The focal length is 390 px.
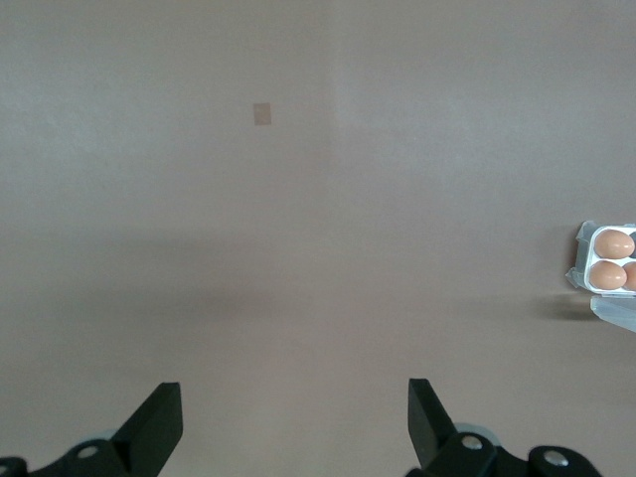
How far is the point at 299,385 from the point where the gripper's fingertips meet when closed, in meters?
0.475

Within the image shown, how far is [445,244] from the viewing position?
1.893 ft

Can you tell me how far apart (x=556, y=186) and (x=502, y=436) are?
41.2 cm

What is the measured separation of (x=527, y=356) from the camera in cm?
60.8

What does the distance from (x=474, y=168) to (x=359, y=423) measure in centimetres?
43.8

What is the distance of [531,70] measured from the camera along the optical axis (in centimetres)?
53.8

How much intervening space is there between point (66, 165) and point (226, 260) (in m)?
0.266

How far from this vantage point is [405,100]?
543 mm

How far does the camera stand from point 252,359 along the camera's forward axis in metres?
0.601

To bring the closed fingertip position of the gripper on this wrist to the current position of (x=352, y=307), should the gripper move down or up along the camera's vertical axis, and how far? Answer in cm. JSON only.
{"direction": "down", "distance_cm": 3.7}

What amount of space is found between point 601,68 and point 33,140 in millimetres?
812

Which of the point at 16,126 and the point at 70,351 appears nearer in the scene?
the point at 16,126

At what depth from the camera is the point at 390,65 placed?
53.4 cm

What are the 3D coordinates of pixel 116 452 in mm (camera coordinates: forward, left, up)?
(106, 57, -58)

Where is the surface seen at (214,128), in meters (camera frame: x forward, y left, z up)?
(0.544, 0.152, 0.162)

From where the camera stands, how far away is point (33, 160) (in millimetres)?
547

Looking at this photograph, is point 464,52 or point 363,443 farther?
point 363,443

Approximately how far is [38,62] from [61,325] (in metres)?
0.381

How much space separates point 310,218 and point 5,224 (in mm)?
449

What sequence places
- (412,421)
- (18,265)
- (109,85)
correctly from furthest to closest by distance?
(18,265)
(109,85)
(412,421)

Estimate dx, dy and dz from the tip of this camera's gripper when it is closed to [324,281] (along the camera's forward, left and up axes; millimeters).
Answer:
(419, -15, 4)

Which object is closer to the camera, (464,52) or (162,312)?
(464,52)

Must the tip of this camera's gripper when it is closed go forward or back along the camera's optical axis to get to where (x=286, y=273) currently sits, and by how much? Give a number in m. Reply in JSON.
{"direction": "forward", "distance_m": 0.416}

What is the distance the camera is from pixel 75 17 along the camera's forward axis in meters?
0.518

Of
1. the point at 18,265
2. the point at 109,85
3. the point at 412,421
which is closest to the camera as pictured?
the point at 412,421

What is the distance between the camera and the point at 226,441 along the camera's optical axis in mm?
623

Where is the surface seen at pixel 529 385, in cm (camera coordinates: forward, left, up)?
(61.6, -33.6, -22.9)
